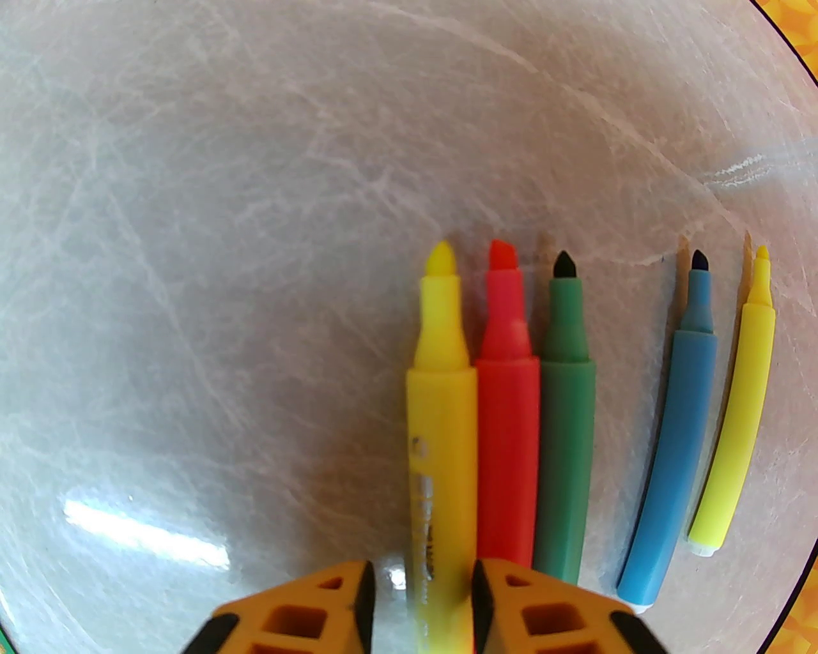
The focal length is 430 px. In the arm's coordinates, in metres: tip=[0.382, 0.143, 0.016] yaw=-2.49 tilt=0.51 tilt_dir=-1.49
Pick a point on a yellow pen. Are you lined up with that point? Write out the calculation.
Yellow pen: pixel (441, 382)
Spot straight below the gripper: (421, 563)
Offset right in the image ≈ 0.003 m
Offset up in the image ≈ 0.043 m
Image right, in the arm's axes = (cos(yaw), sin(yaw)) = (cos(-2.49), sin(-2.49)) = (-0.795, -0.606)
Image up, in the arm's axes = (-sin(yaw), cos(yaw)) = (0.606, -0.795)
Move = offset right × image right + offset up × image up = 0.003 × (-0.795, -0.606) + 0.043 × (0.606, -0.795) = (0.024, -0.036) m
Goal = tip + move = (0.382, 0.143) + (0.024, -0.036) = (0.406, 0.107) m
Distance to move = √(0.024² + (-0.036)²) = 0.043 m
Lined up (within 0.02 m)? 0.043 ≥ 0.02, so no
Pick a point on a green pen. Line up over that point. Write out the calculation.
Green pen: pixel (569, 371)
Spot straight below the gripper: (421, 563)
Offset right in the image ≈ 0.035 m
Offset up in the image ≈ 0.044 m
Image right, in the arm's axes = (cos(yaw), sin(yaw)) = (cos(-2.49), sin(-2.49)) = (-0.795, -0.606)
Image up, in the arm's axes = (-sin(yaw), cos(yaw)) = (0.606, -0.795)
Move = offset right × image right + offset up × image up = 0.035 × (-0.795, -0.606) + 0.044 × (0.606, -0.795) = (-0.001, -0.056) m
Goal = tip + move = (0.382, 0.143) + (-0.001, -0.056) = (0.381, 0.087) m
Distance to move = √((-0.001)² + (-0.056)²) = 0.056 m
Lined up before moving (within 0.02 m)? 0.056 ≥ 0.02, so no
